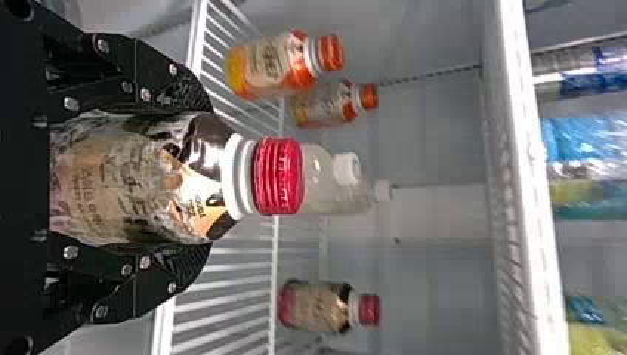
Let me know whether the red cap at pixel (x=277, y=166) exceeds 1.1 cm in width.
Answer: Yep
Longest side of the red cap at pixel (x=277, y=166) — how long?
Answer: 3.8 cm
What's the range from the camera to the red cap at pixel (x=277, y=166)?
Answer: 15.4 cm
